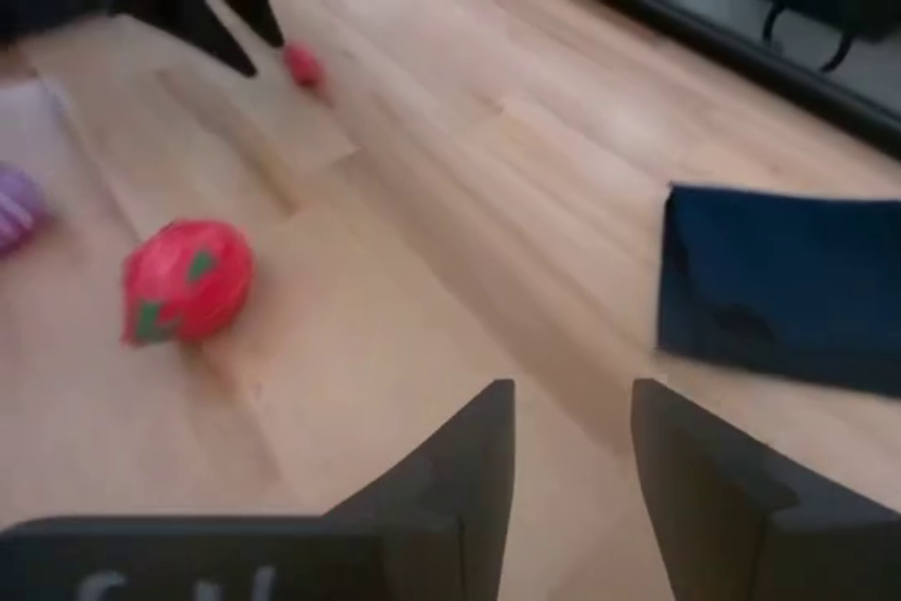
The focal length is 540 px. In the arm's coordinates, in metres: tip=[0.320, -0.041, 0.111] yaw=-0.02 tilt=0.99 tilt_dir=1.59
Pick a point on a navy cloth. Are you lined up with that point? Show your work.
Navy cloth: at (868, 318)
Going straight down, the gripper lands at: (573, 540)
Error right in the image ≈ 0.147 m
Error up in the image ≈ 0.099 m
Image right, in the arm's axes = (cos(yaw), sin(yaw)) = (cos(-0.02), sin(-0.02)) = (1.000, -0.020)
Image up, in the arm's axes = (-sin(yaw), cos(yaw)) = (0.020, 1.000)
Move = error right * image right + error up * image up = 0.147 * (1.000, -0.020) + 0.099 * (0.020, 1.000) = (0.149, 0.096) m
Target = tip + move = (0.320, -0.041) + (0.149, 0.096) = (0.469, 0.055) m
Length of the move = sqrt(0.149^2 + 0.096^2) = 0.177 m
Lined up (within 0.02 m)? 0.177 >= 0.02, so no
